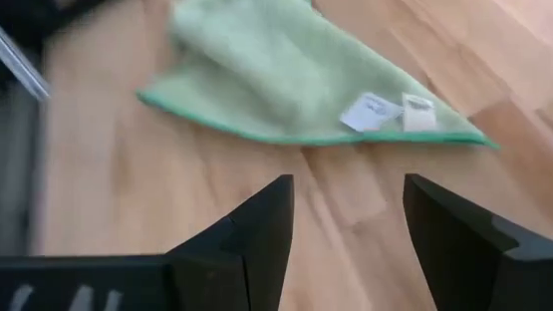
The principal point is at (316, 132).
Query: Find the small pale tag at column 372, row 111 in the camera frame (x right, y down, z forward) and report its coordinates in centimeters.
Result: (4.3, -1.9, 28.2)
